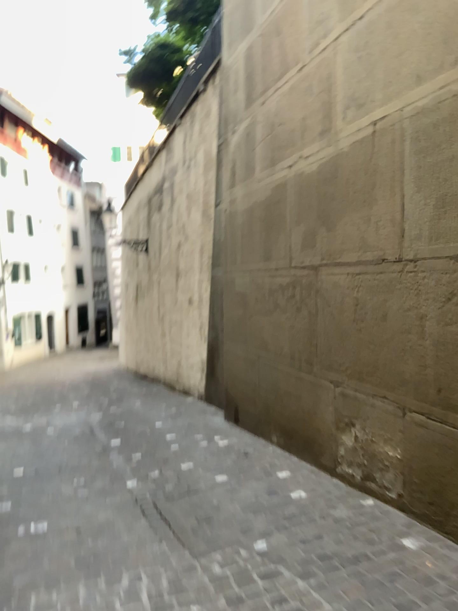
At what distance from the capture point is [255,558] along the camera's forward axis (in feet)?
8.76

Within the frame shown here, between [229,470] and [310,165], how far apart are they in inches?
98.9

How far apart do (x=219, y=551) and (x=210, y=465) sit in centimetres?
156

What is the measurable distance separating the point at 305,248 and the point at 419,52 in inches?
65.4

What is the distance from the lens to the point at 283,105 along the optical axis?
4.33 m

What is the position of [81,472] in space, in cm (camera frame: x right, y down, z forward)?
(-128, 152, 447)

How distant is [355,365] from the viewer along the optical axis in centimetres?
347

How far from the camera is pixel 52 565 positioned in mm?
2744

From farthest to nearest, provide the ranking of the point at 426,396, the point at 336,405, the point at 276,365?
the point at 276,365
the point at 336,405
the point at 426,396

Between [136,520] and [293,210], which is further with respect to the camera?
[293,210]

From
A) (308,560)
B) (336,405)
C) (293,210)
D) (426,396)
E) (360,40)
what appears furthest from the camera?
(293,210)

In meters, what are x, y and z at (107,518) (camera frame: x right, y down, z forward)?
(-0.80, 1.45, 3.39)

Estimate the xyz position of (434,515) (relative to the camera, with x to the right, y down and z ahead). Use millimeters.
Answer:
(1130, 1187, 2799)

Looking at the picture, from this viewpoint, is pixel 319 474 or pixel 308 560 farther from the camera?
pixel 319 474

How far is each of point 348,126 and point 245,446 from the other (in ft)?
9.82

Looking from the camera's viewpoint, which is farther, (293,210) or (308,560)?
(293,210)

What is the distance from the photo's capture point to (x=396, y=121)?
9.63 ft

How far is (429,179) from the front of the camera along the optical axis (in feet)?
8.82

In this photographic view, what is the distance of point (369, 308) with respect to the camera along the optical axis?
328 centimetres

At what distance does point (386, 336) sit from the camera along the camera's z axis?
10.3 feet

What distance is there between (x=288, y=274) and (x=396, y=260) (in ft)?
4.74

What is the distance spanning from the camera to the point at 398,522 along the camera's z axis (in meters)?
2.88

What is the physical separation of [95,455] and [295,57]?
402cm
